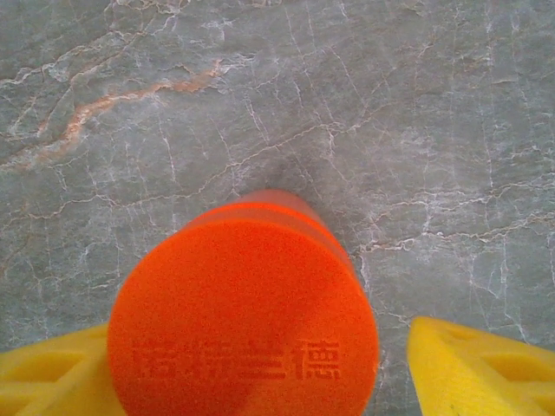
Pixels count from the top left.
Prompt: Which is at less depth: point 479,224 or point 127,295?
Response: point 127,295

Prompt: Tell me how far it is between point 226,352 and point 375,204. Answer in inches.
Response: 4.8 inches

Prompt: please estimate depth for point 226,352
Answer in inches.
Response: 2.5 inches

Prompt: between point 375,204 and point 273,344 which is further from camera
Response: point 375,204

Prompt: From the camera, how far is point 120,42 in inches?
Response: 6.5 inches

